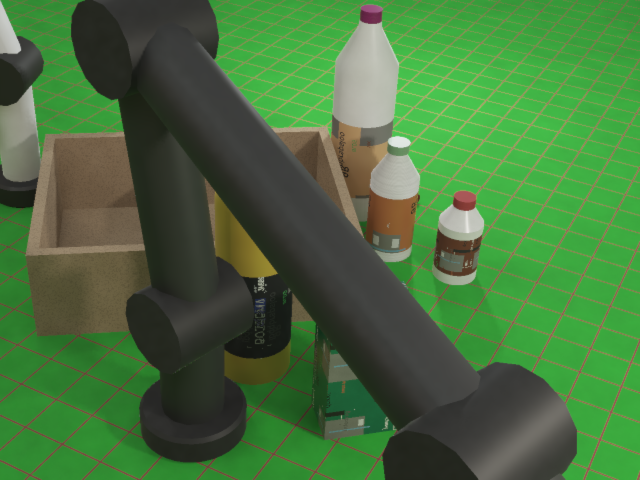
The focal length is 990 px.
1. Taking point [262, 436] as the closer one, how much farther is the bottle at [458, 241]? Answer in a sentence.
Subtracting the depth of point [262, 436] from that of the bottle at [458, 241] gives 0.7 ft.
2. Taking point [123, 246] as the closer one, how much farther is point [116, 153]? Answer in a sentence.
Subtracting the depth of point [123, 246] from that of point [116, 153] gives 0.8 ft.
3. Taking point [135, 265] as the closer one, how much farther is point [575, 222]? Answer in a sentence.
Subtracting the depth of point [135, 265] from that of point [575, 222] gives 1.0 ft.
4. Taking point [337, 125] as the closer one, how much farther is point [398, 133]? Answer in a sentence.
Subtracting the depth of point [337, 125] from that of point [398, 133] gives 1.0 ft.
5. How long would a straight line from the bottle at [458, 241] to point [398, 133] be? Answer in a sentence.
The direct distance between the bottle at [458, 241] and point [398, 133] works out to 1.5 ft.
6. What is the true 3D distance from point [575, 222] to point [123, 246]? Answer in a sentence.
Measured in 3D, the distance from point [575, 222] to point [123, 246] is 2.3 ft.
